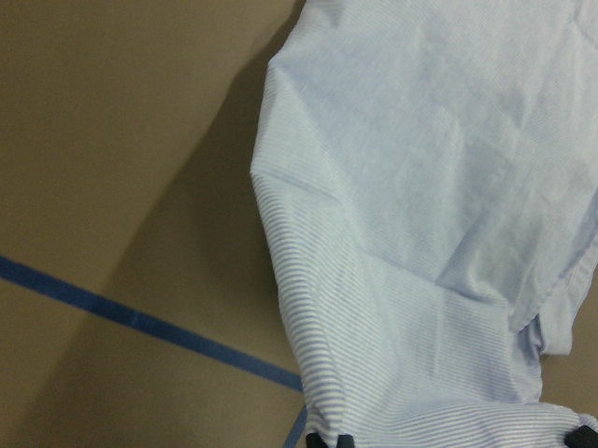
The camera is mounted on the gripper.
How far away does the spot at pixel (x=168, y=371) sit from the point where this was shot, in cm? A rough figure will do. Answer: roughly 25cm
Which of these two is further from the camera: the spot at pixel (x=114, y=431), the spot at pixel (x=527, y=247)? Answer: the spot at pixel (x=527, y=247)
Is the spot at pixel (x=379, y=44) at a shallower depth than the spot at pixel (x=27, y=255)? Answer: nope
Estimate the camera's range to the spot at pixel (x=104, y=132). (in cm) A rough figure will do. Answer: roughly 22cm
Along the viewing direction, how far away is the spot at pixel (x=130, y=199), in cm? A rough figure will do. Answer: roughly 23cm
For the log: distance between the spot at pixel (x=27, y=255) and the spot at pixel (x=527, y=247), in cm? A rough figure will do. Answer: roughly 36cm
